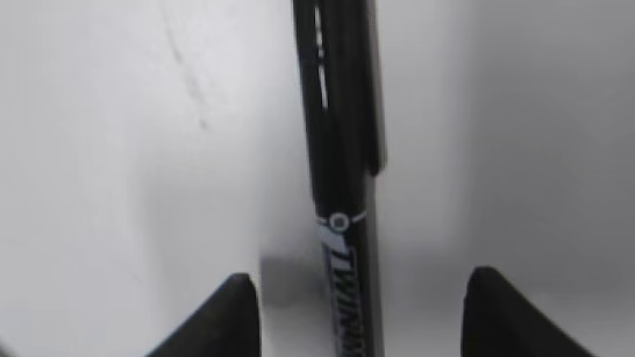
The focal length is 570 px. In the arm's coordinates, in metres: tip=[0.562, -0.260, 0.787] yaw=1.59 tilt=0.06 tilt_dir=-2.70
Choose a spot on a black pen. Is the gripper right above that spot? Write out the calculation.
Black pen: pixel (332, 13)
Where the gripper would land: (363, 314)
Gap right in the image ≈ -0.005 m
Gap up in the image ≈ 0.061 m
Image right, in the arm's axes = (cos(yaw), sin(yaw)) = (cos(1.59), sin(1.59)) = (-0.019, 1.000)
Image up, in the arm's axes = (-sin(yaw), cos(yaw)) = (-1.000, -0.019)
Move = gap right × image right + gap up × image up = -0.005 × (-0.019, 1.000) + 0.061 × (-1.000, -0.019) = (-0.061, -0.006) m
Target = tip + move = (0.562, -0.260) + (-0.061, -0.006) = (0.501, -0.266) m
Distance to move = √((-0.061)² + (-0.006)²) = 0.061 m
Lined up (within 0.02 m)? 0.061 ≥ 0.02, so no
